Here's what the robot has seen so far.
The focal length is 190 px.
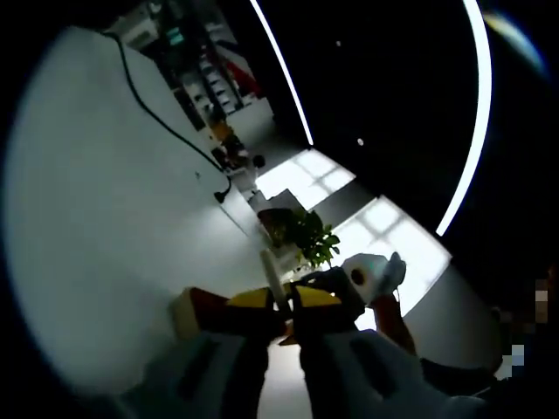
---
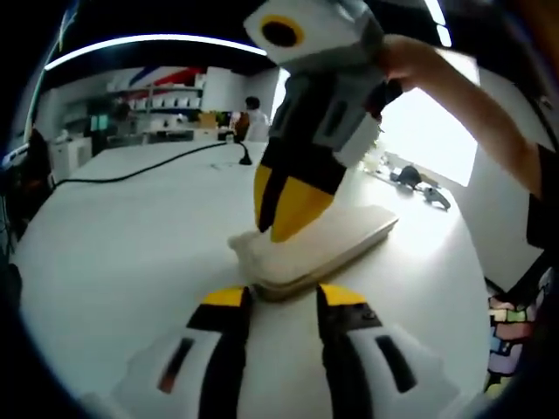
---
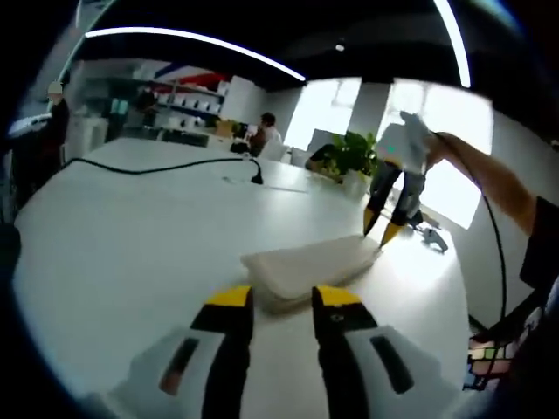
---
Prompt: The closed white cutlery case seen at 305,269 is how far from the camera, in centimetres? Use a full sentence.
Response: The distance from the camera to the closed white cutlery case seen at 305,269 is 15.0 cm.

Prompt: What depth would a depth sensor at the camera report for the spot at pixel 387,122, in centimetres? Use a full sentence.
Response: The spot at pixel 387,122 sits 223.6 cm from the camera.

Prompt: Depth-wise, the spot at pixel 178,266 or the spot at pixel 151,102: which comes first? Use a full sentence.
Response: The nearer to the camera, of the spot at pixel 178,266 and the spot at pixel 151,102, is the spot at pixel 178,266.

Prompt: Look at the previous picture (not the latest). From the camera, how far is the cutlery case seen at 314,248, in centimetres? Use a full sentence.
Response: The camera sees the cutlery case seen at 314,248 at a depth of 15.0 cm.

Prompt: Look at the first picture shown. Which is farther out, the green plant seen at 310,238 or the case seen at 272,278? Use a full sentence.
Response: Comparing how far the green plant seen at 310,238 and the case seen at 272,278 are from the camera, the farther is the green plant.

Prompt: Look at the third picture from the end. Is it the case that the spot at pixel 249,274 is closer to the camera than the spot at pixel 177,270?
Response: Nope.

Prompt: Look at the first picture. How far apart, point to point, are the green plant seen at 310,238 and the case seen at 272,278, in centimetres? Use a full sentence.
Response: The case seen at 272,278 lies at a distance from the green plant seen at 310,238 of about 90.2 cm.

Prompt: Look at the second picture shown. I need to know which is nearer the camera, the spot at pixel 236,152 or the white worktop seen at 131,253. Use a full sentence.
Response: In the comparison between the spot at pixel 236,152 and the white worktop seen at 131,253, the closer to the camera is the white worktop seen at 131,253.

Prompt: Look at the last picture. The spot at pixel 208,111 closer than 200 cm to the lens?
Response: Nope.

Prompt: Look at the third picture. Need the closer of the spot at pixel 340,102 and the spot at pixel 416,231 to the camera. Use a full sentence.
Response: Looking at the spot at pixel 340,102 and the spot at pixel 416,231, the camera sits closer to the spot at pixel 416,231.

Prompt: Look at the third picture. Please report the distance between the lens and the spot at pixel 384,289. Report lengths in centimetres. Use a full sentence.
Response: The image puts the spot at pixel 384,289 at a depth of 20.0 cm.

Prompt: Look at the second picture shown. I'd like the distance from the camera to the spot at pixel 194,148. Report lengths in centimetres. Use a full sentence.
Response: The depth of the spot at pixel 194,148 is 66.2 cm.

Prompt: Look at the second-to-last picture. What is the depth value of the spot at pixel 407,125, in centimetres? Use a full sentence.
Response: The image puts the spot at pixel 407,125 at a depth of 182.7 cm.

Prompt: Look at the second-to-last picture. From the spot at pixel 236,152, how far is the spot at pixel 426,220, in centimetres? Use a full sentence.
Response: Measured in 3D, the distance from the spot at pixel 236,152 to the spot at pixel 426,220 is 62.5 cm.

